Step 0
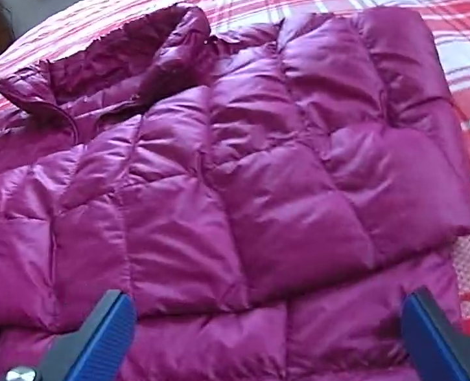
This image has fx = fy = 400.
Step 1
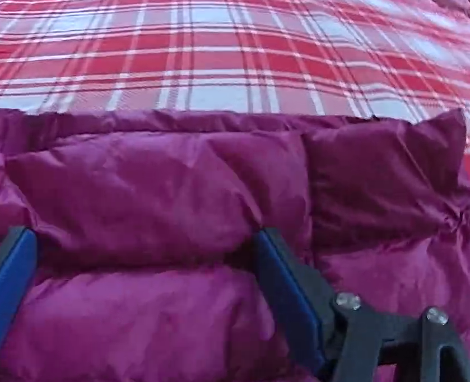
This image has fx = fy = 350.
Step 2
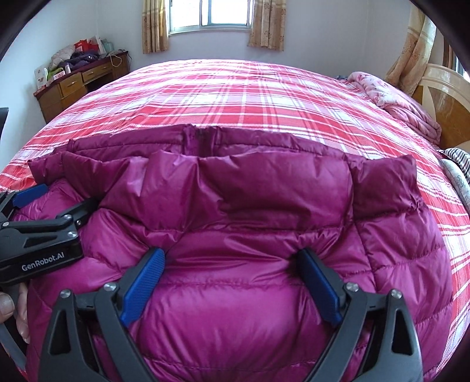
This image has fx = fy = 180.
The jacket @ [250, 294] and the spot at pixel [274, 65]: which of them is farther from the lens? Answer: the spot at pixel [274, 65]
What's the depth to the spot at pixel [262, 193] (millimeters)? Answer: around 107 millimetres
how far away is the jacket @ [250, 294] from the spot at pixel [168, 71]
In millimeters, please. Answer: around 877 millimetres
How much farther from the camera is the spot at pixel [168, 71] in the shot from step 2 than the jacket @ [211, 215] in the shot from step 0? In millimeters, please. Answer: 463 millimetres
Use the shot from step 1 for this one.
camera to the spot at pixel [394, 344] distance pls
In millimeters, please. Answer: around 75 millimetres
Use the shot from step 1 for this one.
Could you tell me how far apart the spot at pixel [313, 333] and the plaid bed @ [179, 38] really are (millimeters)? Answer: around 307 millimetres
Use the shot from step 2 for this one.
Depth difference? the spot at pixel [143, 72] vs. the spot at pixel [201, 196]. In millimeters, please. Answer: around 596 millimetres
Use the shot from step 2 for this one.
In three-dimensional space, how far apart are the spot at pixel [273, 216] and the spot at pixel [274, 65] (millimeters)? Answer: around 1104 millimetres
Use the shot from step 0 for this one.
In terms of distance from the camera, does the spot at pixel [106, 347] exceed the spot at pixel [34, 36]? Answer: no
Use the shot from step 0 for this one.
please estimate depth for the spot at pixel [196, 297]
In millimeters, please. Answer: around 140 millimetres
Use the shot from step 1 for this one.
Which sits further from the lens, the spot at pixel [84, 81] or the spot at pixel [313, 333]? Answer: the spot at pixel [84, 81]
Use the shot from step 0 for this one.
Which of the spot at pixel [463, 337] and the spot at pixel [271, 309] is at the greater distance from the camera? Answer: the spot at pixel [271, 309]
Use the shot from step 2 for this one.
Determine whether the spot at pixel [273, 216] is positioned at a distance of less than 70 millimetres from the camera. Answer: no
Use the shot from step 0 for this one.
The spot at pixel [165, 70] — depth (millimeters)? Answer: around 260 millimetres
